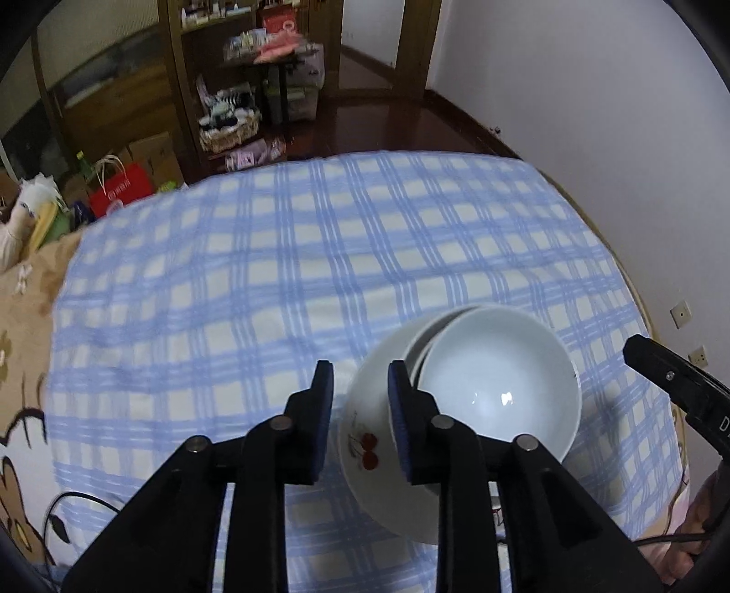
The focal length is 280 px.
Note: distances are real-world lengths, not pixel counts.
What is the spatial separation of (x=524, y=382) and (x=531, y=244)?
0.752ft

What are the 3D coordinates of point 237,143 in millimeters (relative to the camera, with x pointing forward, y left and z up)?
(956, 514, 639)

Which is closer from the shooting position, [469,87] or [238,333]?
[238,333]

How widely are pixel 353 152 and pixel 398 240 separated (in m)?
1.069

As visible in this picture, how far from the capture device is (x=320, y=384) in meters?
0.099

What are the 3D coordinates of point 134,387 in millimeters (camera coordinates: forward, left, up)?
(197, 220, -87)

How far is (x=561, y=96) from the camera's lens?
75.7 centimetres

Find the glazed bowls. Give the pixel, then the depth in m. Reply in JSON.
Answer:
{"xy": [461, 411], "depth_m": 0.168}

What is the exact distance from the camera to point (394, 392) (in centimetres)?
9.9

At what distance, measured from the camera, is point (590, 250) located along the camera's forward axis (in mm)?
338

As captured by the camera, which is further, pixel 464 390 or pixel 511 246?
pixel 511 246

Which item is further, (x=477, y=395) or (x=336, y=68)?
(x=336, y=68)

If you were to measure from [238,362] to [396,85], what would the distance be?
2.077 metres

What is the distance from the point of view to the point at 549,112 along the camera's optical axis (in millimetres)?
868

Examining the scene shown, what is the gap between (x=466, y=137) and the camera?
1438mm

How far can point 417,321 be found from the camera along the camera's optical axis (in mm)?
227

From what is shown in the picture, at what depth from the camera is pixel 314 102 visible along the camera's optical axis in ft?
4.019

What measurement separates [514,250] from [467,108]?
1639 millimetres
